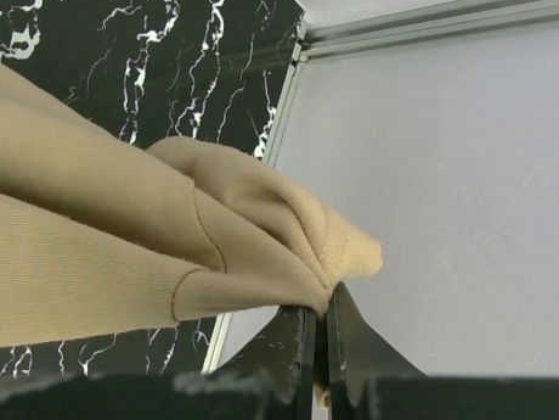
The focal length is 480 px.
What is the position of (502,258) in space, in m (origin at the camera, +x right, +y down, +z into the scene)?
(0.193, 0.042, 0.394)

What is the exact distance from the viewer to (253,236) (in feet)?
0.414

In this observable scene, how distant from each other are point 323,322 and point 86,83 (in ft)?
1.173

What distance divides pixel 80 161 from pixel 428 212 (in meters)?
0.373

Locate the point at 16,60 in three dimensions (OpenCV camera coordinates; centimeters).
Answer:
(-18.7, -10.7, 35.9)

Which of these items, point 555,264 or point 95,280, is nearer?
point 95,280

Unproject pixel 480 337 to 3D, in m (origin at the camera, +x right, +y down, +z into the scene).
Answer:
(0.170, 0.108, 0.386)

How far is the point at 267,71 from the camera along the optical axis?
53.5cm

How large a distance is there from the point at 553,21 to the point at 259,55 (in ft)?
0.967

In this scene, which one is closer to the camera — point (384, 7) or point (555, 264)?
point (555, 264)

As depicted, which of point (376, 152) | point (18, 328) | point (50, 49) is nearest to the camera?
point (18, 328)

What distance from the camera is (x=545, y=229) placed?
1.239 feet

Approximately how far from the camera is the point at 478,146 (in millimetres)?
439

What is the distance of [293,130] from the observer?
0.600 meters

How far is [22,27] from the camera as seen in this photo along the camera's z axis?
36.1 cm

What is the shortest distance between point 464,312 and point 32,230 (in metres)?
0.368

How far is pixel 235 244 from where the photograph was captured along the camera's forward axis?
0.422ft

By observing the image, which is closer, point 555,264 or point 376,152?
point 555,264

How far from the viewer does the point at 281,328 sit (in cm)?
9.7

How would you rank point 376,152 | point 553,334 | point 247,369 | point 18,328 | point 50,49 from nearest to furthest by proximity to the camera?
point 247,369 < point 18,328 < point 553,334 < point 50,49 < point 376,152

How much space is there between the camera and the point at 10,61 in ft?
1.171

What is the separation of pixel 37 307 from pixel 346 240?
80mm

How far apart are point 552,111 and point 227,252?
38.5 cm
